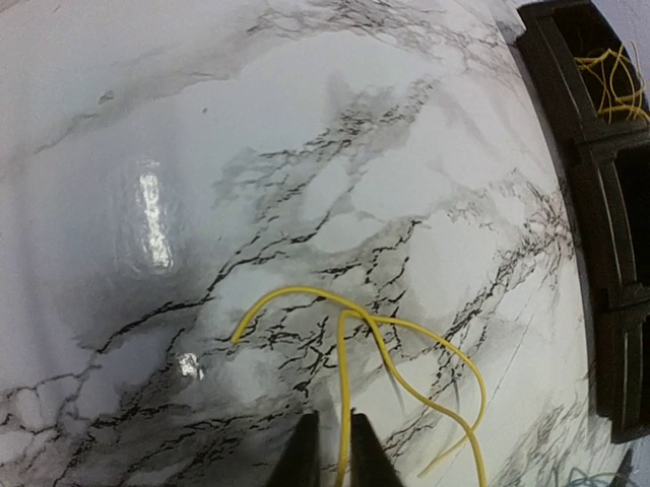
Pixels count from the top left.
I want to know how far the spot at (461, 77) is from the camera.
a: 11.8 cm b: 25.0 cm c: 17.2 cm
c
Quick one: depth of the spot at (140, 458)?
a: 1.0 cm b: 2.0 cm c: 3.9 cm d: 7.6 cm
d
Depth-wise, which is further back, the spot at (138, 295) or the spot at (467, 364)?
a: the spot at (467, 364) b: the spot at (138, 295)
a
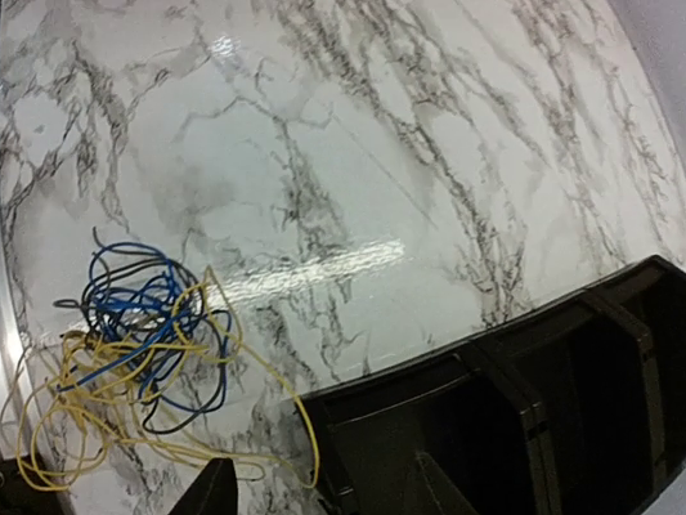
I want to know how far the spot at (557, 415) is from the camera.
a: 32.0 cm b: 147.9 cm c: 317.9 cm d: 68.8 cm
a
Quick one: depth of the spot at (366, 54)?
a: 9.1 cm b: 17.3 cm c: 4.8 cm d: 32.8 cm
d
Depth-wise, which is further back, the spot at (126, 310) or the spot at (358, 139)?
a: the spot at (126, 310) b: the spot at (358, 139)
b
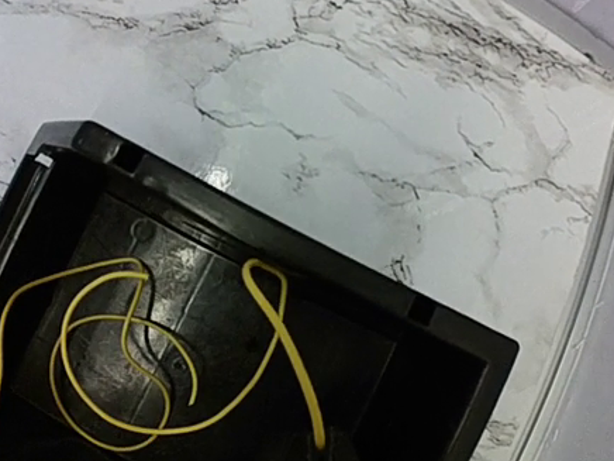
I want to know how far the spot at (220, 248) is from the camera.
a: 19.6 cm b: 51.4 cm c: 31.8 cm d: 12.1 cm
a
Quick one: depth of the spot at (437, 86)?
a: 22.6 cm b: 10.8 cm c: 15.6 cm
a
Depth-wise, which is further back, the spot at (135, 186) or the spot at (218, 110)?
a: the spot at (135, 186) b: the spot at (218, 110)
b
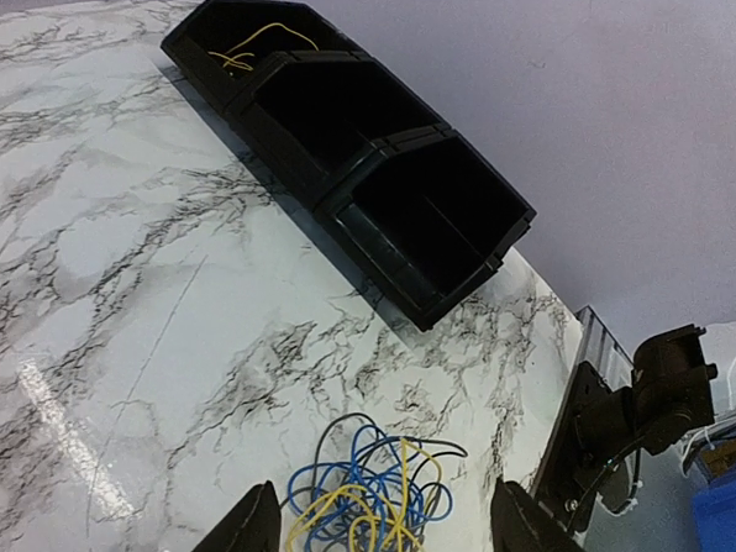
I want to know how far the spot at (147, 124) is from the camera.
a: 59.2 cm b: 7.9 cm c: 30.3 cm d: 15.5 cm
c
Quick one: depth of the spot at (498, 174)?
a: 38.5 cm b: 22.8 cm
a
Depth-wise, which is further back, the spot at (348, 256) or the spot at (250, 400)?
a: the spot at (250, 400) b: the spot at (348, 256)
b
